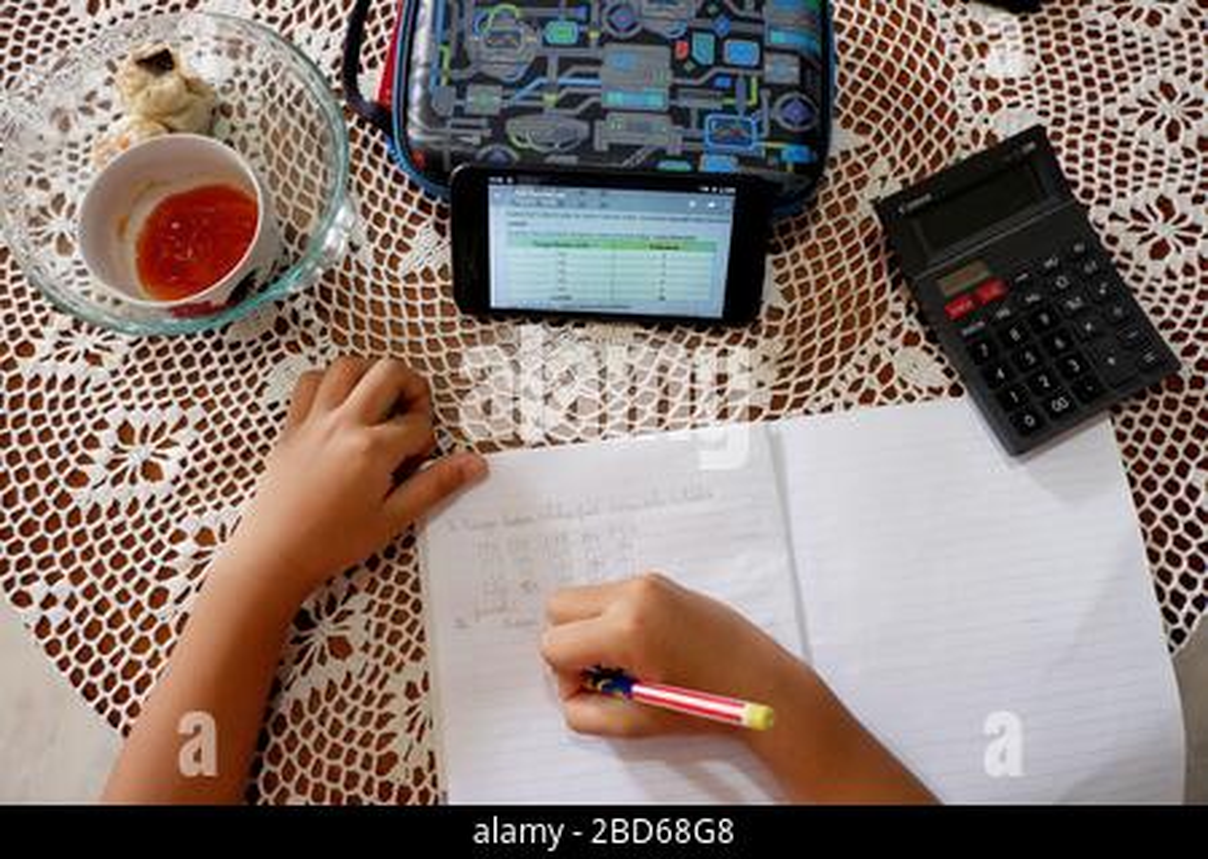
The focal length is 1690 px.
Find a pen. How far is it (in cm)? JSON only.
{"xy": [680, 699], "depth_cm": 77.6}
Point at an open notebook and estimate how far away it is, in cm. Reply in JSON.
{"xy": [841, 589], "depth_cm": 81.8}
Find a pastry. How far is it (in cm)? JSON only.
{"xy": [165, 89], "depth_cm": 84.4}
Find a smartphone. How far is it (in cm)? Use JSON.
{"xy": [610, 245], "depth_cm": 83.9}
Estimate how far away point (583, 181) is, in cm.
82.0
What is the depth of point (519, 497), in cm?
83.5
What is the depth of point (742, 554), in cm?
82.4
